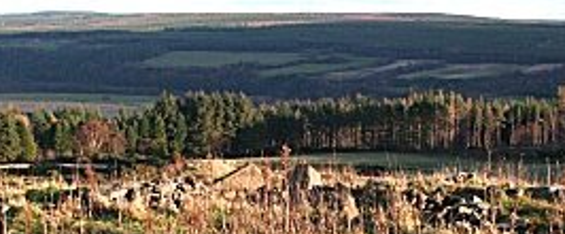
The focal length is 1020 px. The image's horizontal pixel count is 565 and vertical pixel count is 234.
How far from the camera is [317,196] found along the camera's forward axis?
51.4 feet

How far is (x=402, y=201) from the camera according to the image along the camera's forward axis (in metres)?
15.0

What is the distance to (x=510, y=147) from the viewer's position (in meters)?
68.5

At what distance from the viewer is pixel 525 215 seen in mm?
14610

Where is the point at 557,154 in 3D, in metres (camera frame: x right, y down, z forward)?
(15.83, 2.14, 58.78)

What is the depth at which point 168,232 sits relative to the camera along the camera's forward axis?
13.3 meters

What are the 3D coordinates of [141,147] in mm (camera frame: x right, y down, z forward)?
(-10037, 2202, 72916)

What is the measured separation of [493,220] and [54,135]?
61.9 meters

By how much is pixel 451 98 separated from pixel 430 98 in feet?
6.54

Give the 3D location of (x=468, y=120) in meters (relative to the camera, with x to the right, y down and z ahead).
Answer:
(12.97, 0.23, 71.48)

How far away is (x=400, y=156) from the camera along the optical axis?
59.0 m

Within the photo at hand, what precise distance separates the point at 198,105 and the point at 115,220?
63.1 metres

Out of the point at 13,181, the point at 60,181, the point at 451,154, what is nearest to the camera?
the point at 60,181

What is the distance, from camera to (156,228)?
44.3ft

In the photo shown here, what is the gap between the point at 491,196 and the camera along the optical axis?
50.8 feet

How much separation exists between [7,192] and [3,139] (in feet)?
168

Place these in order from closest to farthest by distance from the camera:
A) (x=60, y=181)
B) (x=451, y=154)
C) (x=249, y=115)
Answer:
1. (x=60, y=181)
2. (x=451, y=154)
3. (x=249, y=115)

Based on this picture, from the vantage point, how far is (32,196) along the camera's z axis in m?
17.5

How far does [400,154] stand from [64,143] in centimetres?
2376

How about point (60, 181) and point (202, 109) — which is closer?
point (60, 181)

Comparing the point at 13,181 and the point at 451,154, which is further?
the point at 451,154

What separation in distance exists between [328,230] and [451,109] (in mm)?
59402
